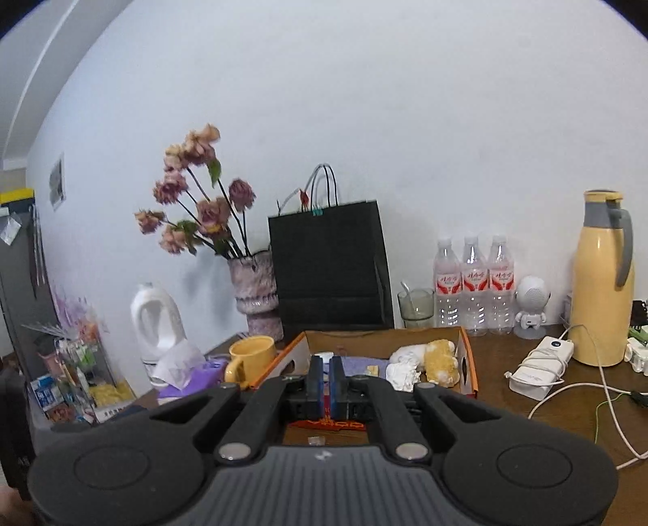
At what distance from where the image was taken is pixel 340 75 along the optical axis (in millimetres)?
616

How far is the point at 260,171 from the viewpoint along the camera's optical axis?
0.780m

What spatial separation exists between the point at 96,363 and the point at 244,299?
150.3 centimetres

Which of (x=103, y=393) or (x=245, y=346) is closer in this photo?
(x=245, y=346)

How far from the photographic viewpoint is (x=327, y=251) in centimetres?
64.7

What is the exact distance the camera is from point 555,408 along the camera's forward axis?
326 mm

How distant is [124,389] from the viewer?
1489mm

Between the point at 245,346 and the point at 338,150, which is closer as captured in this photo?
the point at 245,346

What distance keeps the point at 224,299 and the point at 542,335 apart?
92.3cm

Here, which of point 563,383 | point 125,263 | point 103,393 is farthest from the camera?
point 103,393

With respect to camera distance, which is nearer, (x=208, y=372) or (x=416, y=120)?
(x=208, y=372)

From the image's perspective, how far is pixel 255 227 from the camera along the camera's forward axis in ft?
2.733

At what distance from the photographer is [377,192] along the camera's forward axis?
0.676 m

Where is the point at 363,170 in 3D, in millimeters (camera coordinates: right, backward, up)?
(93, -673, 290)

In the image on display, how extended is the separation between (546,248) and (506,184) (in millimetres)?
174

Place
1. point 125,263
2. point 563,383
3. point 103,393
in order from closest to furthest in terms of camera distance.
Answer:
point 563,383 < point 125,263 < point 103,393

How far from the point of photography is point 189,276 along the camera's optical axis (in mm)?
1004

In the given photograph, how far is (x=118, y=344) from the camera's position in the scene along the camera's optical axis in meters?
1.419

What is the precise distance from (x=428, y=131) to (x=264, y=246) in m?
0.531

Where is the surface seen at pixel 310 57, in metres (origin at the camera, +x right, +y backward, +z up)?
(-0.038, -0.625, 0.626)

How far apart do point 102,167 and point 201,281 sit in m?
0.898

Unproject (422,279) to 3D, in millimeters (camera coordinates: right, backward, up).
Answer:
(232, -692, 30)

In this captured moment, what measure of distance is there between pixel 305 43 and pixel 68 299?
2126 mm
